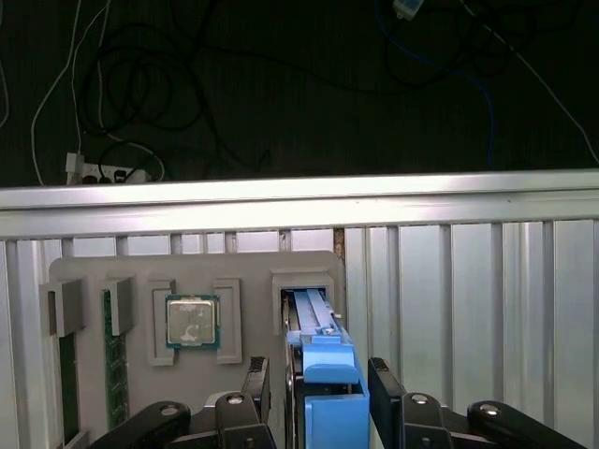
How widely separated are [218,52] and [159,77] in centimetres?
18.8

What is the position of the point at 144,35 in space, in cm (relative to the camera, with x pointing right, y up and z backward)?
(-45.5, 57.2, -107.6)

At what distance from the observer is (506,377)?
0.924 ft

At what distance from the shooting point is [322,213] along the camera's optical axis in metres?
0.273

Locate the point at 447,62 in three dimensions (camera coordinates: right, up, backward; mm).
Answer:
(443, 500, -1097)

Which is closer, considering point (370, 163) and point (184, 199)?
point (184, 199)

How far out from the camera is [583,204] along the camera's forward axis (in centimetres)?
27.7

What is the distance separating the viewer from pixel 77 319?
9.91 inches

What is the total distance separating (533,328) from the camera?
0.281 meters

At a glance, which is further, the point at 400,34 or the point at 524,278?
the point at 400,34

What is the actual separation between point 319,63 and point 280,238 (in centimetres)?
95.6

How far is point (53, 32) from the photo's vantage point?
107.8cm

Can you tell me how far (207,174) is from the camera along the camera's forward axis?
3.577 feet

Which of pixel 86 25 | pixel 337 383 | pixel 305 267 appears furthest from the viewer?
pixel 86 25

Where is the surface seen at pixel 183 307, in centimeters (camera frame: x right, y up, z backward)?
(-7.9, -5.3, -25.1)

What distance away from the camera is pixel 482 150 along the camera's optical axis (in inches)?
43.81

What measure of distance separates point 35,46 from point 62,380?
47.93 inches

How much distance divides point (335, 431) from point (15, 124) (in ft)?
4.413

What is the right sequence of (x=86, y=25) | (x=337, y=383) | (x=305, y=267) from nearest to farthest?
(x=337, y=383) → (x=305, y=267) → (x=86, y=25)

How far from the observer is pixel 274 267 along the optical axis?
0.264 m

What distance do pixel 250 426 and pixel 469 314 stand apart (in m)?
0.235

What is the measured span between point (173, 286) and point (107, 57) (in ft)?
3.604
